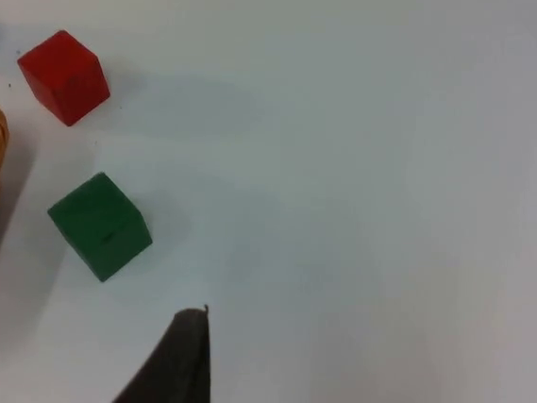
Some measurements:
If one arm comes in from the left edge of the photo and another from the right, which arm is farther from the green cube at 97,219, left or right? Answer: right
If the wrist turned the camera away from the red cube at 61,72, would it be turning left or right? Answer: right
